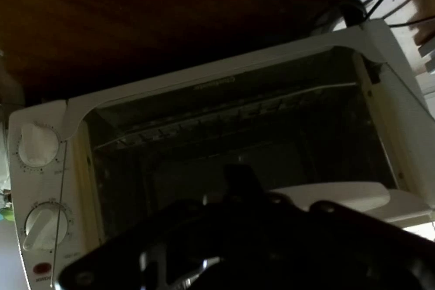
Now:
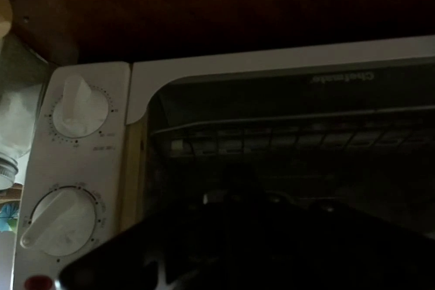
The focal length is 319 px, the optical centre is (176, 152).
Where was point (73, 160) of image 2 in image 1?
[43, 183]
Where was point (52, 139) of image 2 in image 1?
[23, 170]
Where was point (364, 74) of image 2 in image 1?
[232, 79]
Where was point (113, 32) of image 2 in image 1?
[46, 77]
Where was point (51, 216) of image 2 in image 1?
[38, 227]
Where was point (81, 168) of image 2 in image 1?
[50, 188]
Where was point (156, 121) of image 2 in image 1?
[96, 135]
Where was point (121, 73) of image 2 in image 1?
[61, 108]
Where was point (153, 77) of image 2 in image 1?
[85, 108]
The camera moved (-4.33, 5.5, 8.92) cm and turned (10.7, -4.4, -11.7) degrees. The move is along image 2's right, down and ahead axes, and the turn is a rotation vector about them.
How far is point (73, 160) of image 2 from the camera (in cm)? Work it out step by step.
In image 1: (43, 183)
Lens distortion: small
Without the rotation = (43, 183) rotated by (-10.7, 4.4, 11.7) degrees = (58, 217)
Shift in y = 217 - 160 = 57 px
Pixels from centre = 217 - 152 = 65 px
Depth = (focal length × move down - pixels from centre × move ahead) / shift = (319 × 5.5 - 65 × 8.92) / 57 = (1754.5 - 579.8) / 57 = 1174.7 / 57 = 20.6 cm
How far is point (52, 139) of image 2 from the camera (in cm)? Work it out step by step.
In image 1: (23, 170)
Lens distortion: small
Without the rotation = (23, 170) rotated by (-10.7, 4.4, 11.7) degrees = (43, 200)
Shift in y = 200 - 139 = 61 px
Pixels from centre = 200 - 152 = 48 px
Depth = (focal length × move down - pixels from centre × move ahead) / shift = (319 × 5.5 - 48 × 8.92) / 61 = (1754.5 - 428.16) / 61 = 1326.34 / 61 = 21.7 cm
